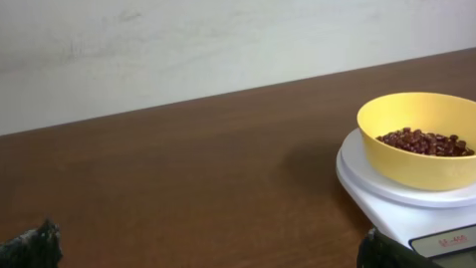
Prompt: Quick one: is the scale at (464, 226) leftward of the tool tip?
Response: no

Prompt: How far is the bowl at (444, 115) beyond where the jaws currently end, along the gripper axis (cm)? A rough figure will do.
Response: 23 cm along the approach axis.

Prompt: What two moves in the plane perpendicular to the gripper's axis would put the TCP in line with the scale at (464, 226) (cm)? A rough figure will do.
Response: It's 21 cm to the right and 11 cm down.

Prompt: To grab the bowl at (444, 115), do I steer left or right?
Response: For the bowl at (444, 115), it's right.

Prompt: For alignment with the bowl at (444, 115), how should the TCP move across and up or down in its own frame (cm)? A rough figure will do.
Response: To center the bowl at (444, 115) on the tool axis, the gripper moves 24 cm to the right and 6 cm down.

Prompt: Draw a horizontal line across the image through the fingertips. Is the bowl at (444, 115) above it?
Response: Yes.

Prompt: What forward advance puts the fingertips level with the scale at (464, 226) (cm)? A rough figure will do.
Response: 13 cm from the fingertips.

